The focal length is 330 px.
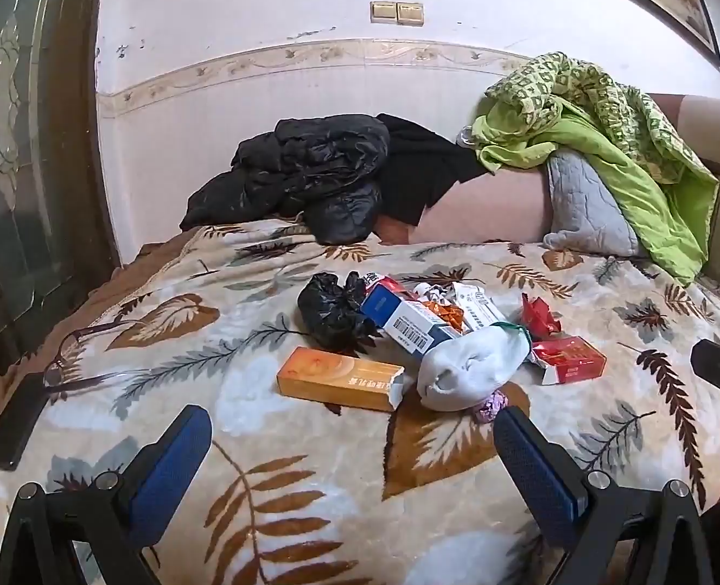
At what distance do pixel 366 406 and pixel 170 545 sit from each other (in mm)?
187

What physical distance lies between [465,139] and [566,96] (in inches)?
15.03

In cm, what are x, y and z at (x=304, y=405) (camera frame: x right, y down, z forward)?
(-4.7, 9.5, 26.8)

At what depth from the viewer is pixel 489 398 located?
0.238 m

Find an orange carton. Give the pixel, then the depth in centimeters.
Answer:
[339, 379], 26.7 centimeters

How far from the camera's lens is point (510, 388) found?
0.281m

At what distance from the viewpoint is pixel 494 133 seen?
0.782m

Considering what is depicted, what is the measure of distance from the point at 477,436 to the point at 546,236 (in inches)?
25.36

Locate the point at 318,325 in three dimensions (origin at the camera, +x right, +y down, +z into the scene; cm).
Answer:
(-4.3, 3.4, 34.2)

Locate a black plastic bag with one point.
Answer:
(333,309)

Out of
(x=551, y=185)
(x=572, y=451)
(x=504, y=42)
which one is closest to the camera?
(x=572, y=451)

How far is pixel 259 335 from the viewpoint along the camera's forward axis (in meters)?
0.351

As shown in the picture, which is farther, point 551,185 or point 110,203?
point 110,203

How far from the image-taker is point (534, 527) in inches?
6.01

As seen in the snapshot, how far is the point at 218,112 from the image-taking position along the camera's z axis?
885 millimetres

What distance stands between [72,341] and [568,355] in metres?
0.634

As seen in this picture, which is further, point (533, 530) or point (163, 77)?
point (163, 77)

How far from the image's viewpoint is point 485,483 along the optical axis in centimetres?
18.9

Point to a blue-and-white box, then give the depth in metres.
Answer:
(404, 319), 0.307 metres

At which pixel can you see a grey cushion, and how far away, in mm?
(588, 205), 640 mm

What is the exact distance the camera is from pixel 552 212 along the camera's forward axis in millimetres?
776
